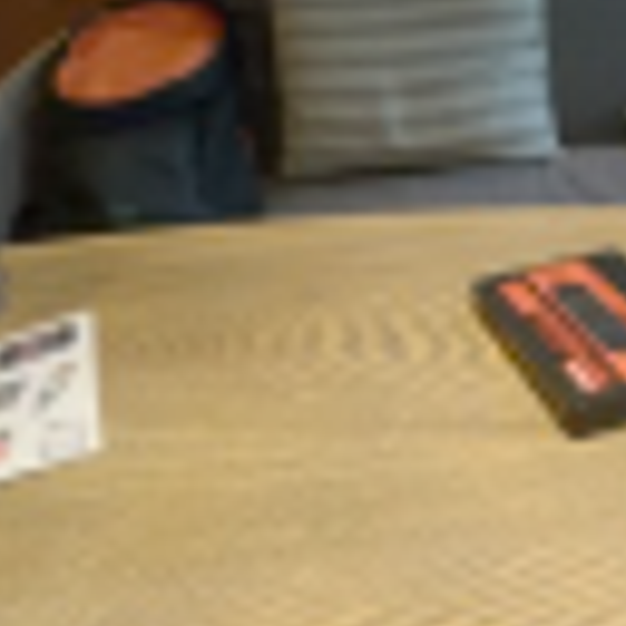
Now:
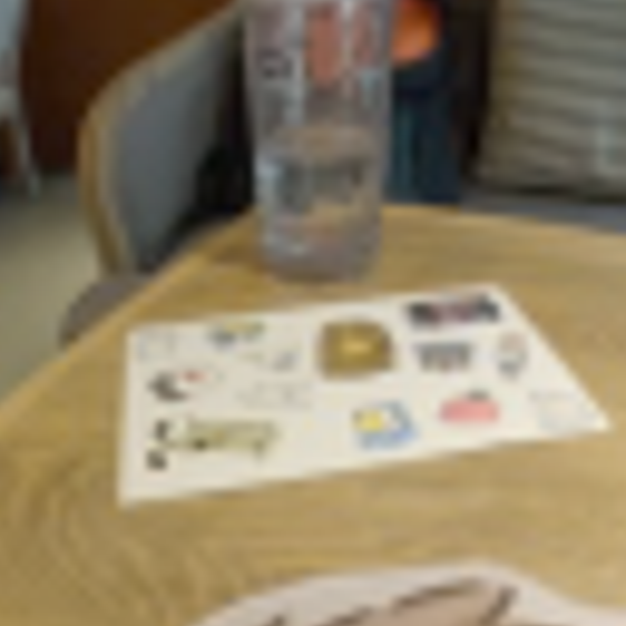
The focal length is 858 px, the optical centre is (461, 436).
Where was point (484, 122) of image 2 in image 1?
[279, 118]
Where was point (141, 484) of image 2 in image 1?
out of view
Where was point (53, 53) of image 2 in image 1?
out of view
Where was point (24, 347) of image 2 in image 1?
out of view
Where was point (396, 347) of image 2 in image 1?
out of view
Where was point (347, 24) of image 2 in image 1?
out of view
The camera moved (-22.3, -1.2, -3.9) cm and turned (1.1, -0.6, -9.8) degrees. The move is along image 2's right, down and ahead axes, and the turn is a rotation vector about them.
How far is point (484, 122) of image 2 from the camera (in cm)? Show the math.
Same point in image 1: (279, 118)
Lens distortion: too large to triangulate
Estimated depth ~ 133.3 cm
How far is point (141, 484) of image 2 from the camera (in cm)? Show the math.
Same point in image 1: out of view, so can't triangulate
Estimated depth ~ 35.0 cm
